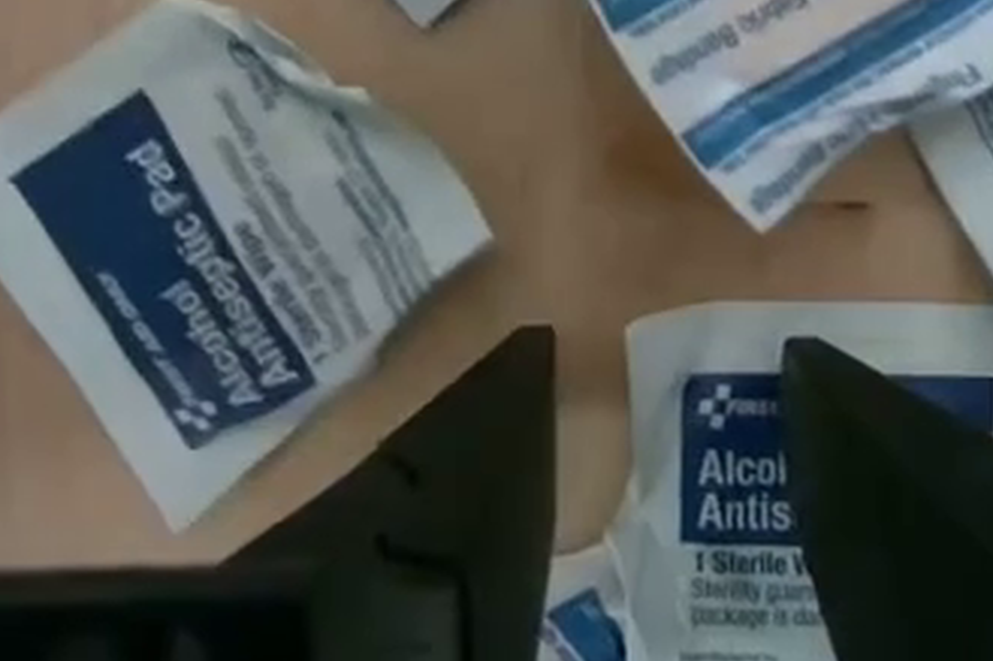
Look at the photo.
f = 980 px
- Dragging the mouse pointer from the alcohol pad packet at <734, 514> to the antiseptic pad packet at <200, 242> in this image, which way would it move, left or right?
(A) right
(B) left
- B
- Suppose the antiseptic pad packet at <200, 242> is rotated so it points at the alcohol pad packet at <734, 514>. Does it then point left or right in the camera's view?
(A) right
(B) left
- A
